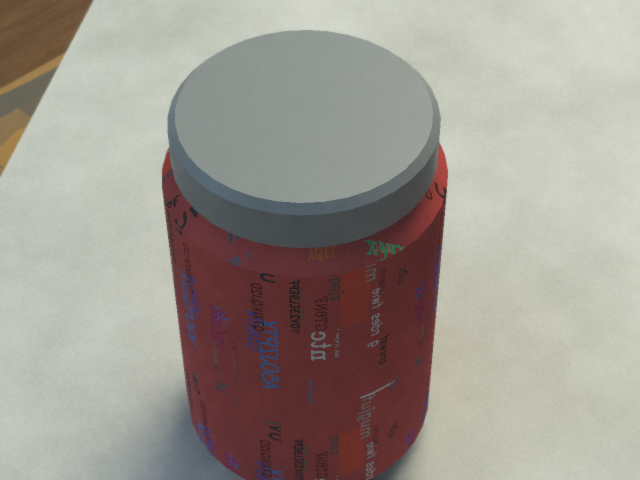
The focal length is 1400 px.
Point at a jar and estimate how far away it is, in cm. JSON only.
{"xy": [306, 252], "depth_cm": 33.1}
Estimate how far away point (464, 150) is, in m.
0.50
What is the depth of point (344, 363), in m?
0.36
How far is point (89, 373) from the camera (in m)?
0.44
